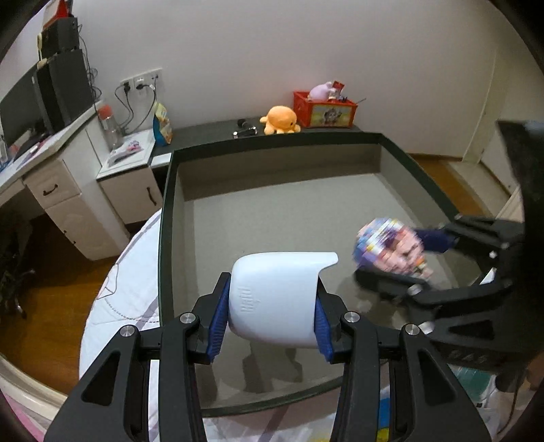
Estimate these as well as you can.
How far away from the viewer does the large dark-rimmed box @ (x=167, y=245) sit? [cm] 14.4 cm.
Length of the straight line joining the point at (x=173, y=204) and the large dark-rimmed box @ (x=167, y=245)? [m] 0.054 m.
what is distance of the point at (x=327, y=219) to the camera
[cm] 22.2 cm.
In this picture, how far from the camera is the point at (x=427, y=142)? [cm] 157.4 cm.
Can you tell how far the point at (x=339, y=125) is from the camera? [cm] 106.2 cm.
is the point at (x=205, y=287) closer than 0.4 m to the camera Yes.
